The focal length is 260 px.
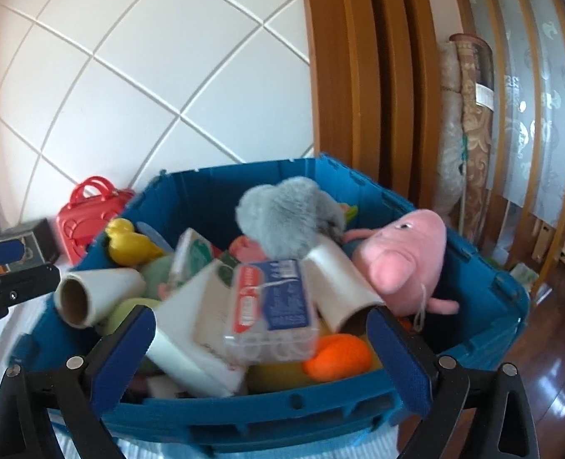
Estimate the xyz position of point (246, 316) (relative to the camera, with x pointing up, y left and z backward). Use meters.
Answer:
(-0.056, 0.022, -0.157)

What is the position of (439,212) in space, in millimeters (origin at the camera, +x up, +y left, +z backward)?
(72, -666, -939)

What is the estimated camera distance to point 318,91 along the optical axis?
68.9 centimetres

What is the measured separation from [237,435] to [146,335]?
0.088 meters

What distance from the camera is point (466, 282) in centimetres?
19.8

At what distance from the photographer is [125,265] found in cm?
25.4

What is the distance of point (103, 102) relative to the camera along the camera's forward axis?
24.65 inches

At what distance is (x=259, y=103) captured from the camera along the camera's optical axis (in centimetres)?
76.9

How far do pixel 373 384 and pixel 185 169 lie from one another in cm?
82.8

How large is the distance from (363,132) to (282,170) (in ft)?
1.055

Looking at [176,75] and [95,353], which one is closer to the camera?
[95,353]

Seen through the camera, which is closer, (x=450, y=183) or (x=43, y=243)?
(x=43, y=243)

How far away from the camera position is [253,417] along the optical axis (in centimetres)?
10.7

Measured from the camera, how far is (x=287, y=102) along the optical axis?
78.7cm

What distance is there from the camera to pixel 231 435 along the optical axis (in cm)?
11.6

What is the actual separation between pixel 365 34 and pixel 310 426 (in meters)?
0.897

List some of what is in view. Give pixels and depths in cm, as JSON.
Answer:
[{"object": "pink pig plush", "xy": [399, 255], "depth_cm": 19.2}, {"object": "blue plastic crate", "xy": [266, 406], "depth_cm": 11.3}]

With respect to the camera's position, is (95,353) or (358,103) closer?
(95,353)
